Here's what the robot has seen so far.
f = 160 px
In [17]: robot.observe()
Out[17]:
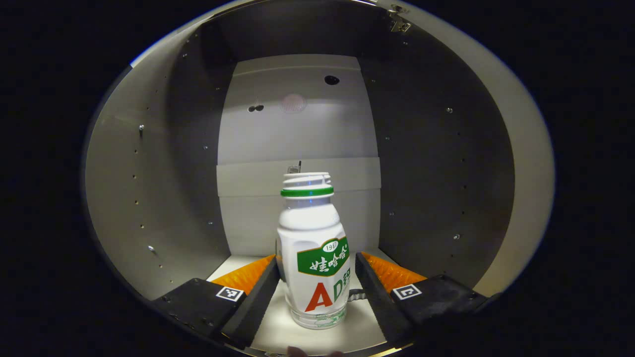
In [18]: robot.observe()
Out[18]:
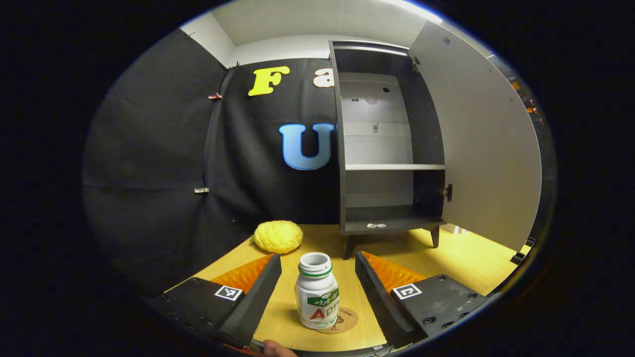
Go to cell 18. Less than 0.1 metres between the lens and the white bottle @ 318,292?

no

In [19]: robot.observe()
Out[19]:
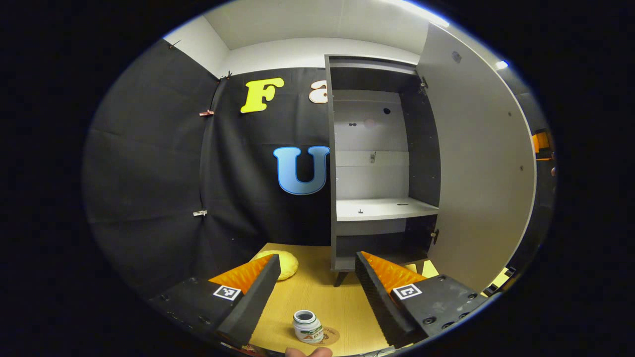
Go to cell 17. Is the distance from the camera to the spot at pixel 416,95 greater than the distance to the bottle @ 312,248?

yes

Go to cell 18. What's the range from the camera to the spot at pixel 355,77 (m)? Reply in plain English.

The spot at pixel 355,77 sits 0.651 metres from the camera.

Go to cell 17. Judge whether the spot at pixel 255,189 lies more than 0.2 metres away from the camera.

yes

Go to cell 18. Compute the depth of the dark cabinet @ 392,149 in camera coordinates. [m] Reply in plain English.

The distance from the camera to the dark cabinet @ 392,149 is 0.662 metres.

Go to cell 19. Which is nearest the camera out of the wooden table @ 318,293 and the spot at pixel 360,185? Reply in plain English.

Between the wooden table @ 318,293 and the spot at pixel 360,185, the one that comes first in depth is the wooden table @ 318,293.

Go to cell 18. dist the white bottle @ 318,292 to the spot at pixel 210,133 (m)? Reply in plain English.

The spot at pixel 210,133 lies at a distance from the white bottle @ 318,292 of about 1.100 metres.

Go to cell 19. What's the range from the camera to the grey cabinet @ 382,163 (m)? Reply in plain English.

The grey cabinet @ 382,163 sits 0.665 metres from the camera.

